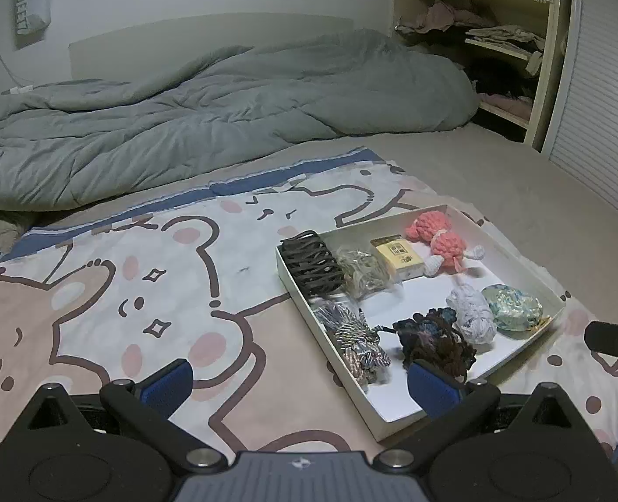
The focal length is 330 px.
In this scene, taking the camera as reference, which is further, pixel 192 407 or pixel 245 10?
pixel 245 10

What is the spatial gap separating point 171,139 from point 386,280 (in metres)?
0.589

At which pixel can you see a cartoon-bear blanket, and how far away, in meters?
(126, 282), 0.426 meters

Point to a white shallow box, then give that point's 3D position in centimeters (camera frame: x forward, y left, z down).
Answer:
(489, 254), at (46.6, -28.6, -0.1)

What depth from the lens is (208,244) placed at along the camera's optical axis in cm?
49.6

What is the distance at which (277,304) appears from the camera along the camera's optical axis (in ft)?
1.349

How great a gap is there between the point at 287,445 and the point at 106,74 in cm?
124.1

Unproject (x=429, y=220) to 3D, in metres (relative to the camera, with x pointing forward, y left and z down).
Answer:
(0.495, -0.192, -0.050)

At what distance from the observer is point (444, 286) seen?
17.21 inches

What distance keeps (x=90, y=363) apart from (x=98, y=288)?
13.5 cm

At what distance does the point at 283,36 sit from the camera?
1121 mm

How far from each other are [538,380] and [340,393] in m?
0.252

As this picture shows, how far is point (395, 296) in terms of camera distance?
1.380ft

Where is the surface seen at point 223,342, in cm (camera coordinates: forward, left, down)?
(35.8, 9.9, 10.4)

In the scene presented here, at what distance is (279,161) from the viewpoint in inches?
30.30

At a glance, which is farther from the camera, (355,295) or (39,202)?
(39,202)

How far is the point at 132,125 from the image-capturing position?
2.323 feet

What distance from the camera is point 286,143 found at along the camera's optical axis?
0.836 meters

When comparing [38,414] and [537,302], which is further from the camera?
[537,302]
